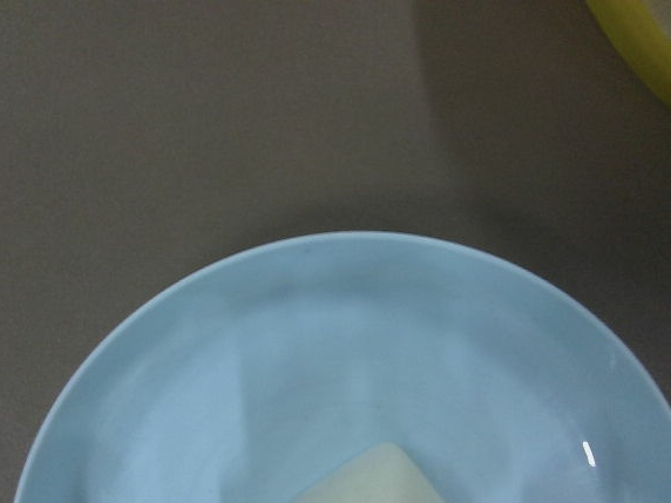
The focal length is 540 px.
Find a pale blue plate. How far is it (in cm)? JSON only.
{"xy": [307, 351], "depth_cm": 15.2}
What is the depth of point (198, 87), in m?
0.16
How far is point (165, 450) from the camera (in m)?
0.15
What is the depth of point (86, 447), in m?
0.15
